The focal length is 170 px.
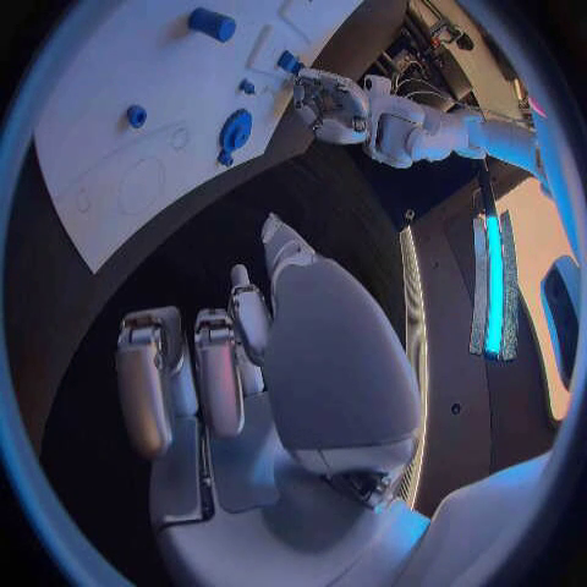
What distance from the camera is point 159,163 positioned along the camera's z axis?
13.3 cm
